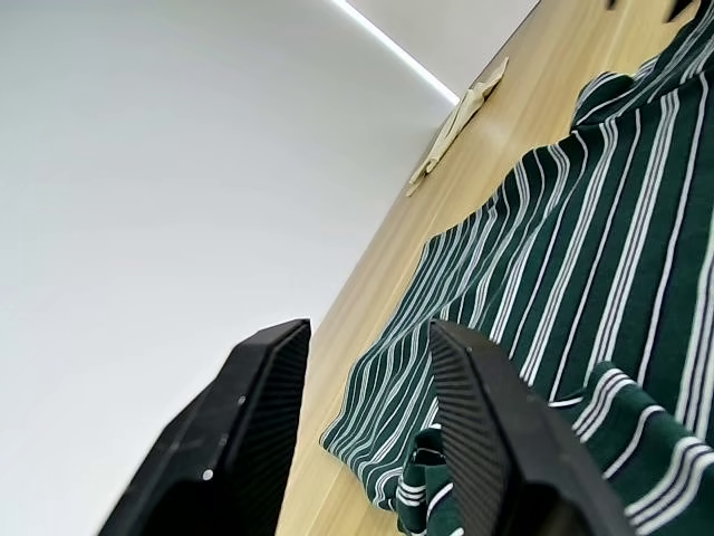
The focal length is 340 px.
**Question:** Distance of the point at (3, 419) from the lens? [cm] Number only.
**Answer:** 53.0

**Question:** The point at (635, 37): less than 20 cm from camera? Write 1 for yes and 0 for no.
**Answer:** 0

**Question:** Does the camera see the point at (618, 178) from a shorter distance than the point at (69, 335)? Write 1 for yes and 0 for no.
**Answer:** 1

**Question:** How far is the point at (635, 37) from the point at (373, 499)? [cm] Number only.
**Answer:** 44.2

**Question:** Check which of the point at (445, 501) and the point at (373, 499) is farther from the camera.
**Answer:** point at (373, 499)

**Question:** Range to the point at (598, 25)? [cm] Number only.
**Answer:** 39.9

